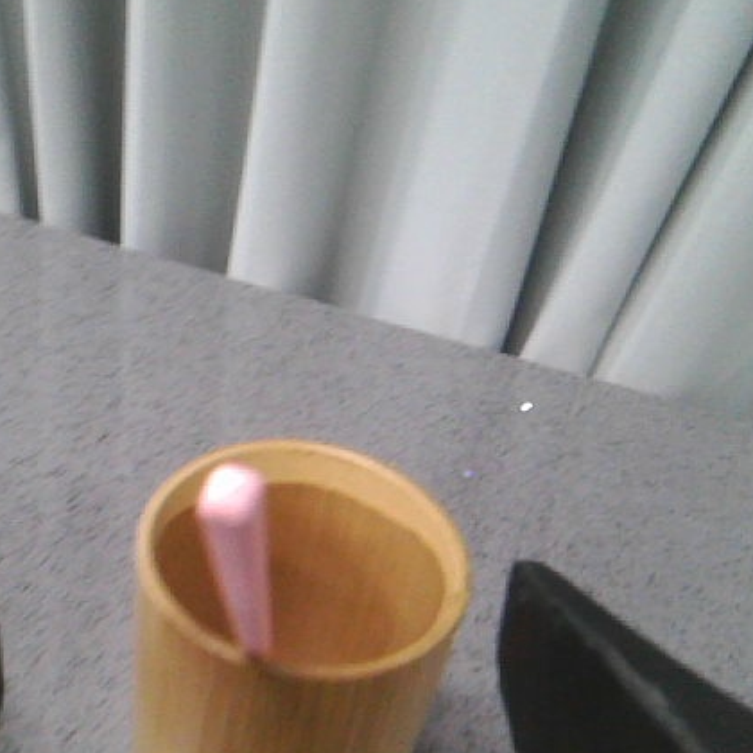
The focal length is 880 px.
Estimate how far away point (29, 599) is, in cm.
35.8
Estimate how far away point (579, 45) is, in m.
0.451
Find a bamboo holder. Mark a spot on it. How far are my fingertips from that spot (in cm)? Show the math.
Where the fingertips would meet: pixel (269, 635), depth ≈ 11.7 cm
Bamboo holder: pixel (282, 750), depth ≈ 20.3 cm
Ahead = object depth - fingertip depth = 20.3 - 11.7 = 8.6 cm
Right of the fingertips ≈ 0.5 cm
Down from the fingertips ≈ 5.0 cm
Total distance = √(ahead² + right² + down²) = √(8.6² + 0.5² + 5.0²) = 10.0 cm
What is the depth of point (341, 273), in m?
0.595
